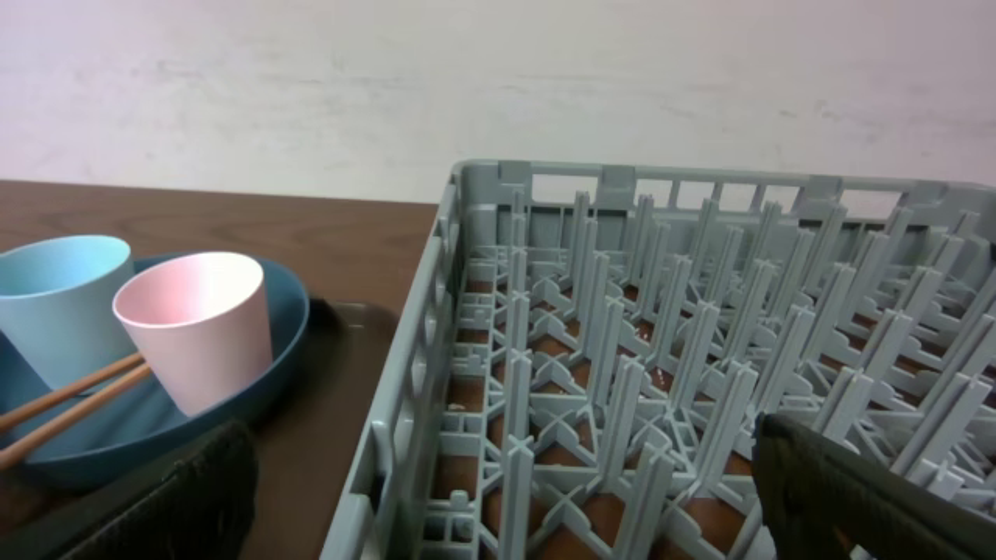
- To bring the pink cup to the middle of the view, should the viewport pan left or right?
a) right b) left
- b
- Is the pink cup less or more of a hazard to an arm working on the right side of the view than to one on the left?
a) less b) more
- a
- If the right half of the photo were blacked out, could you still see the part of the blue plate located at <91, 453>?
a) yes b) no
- a
